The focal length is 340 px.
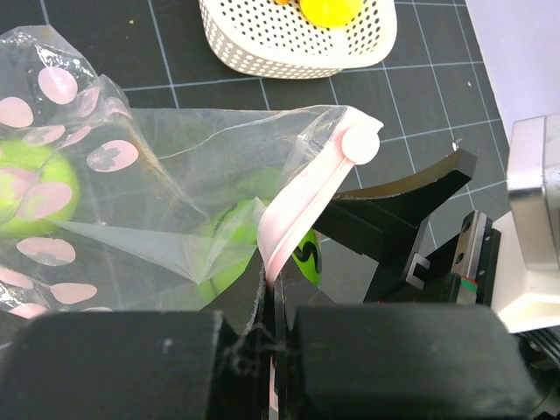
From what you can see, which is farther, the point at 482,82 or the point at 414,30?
the point at 482,82

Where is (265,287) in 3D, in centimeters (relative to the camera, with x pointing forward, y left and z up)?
(10.0, 0.4, -2.2)

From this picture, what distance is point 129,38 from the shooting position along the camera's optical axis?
36.7cm

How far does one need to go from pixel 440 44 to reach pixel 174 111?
1.535 feet

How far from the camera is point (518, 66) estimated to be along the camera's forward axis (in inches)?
24.15

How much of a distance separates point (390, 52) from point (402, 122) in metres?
0.112

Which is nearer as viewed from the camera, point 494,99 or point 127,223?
point 127,223

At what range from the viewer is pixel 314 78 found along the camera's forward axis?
44.6 centimetres

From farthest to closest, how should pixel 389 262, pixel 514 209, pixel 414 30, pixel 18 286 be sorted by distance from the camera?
pixel 414 30 → pixel 18 286 → pixel 389 262 → pixel 514 209

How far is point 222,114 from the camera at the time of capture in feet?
1.299

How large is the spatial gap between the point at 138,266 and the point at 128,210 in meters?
0.056

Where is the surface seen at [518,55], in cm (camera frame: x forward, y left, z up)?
(60.9, -42.6, 28.0)

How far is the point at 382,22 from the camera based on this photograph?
0.419 metres

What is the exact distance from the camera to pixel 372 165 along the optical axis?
0.479m

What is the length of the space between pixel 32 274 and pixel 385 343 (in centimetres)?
35.3

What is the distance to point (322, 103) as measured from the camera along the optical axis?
458 mm

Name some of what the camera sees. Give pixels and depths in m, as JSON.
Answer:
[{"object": "zip-top bag", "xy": [176, 166], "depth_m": 0.369}, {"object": "zipper", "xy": [302, 200], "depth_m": 0.116}]

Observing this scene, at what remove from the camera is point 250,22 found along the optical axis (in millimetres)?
424
